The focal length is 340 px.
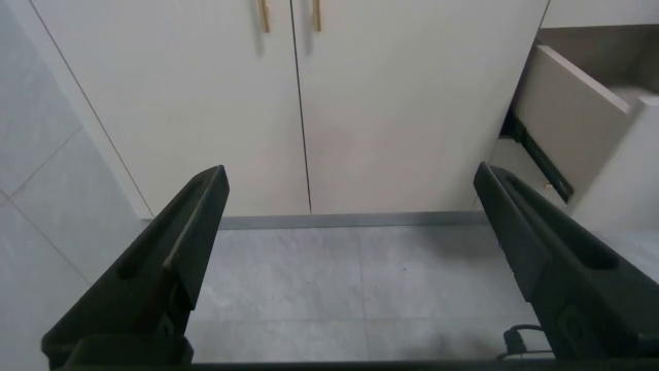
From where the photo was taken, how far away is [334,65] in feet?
1.946

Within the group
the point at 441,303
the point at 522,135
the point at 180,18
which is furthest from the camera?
the point at 441,303

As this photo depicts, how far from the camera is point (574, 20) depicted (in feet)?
1.794

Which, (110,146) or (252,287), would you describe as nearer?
(110,146)

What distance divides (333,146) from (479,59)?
1.066 ft

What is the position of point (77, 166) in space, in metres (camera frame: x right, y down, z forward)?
(-0.494, -0.049, 0.641)

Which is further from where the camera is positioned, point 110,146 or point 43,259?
point 110,146

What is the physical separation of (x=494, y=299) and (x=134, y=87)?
2.994 ft

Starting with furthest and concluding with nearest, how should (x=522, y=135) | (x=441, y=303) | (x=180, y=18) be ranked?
1. (x=441, y=303)
2. (x=522, y=135)
3. (x=180, y=18)

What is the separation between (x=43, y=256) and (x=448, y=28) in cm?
79.2

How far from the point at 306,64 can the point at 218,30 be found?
0.508 feet

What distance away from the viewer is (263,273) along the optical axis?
875 millimetres

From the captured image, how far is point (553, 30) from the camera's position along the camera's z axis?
64.7 cm

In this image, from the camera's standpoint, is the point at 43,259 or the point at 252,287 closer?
the point at 43,259

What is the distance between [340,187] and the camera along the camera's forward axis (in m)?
0.806

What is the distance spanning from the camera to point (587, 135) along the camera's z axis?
48.4 cm

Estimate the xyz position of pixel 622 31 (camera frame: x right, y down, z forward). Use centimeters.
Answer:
(60.3, -32.9, 66.6)

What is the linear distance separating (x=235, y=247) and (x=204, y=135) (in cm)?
37.2

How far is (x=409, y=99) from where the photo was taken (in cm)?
64.4

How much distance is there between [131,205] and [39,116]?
30.7 centimetres

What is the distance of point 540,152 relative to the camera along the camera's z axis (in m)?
0.598

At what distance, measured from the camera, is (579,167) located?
1.652 ft

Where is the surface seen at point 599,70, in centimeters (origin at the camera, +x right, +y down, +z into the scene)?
(60.2, -26.9, 72.1)
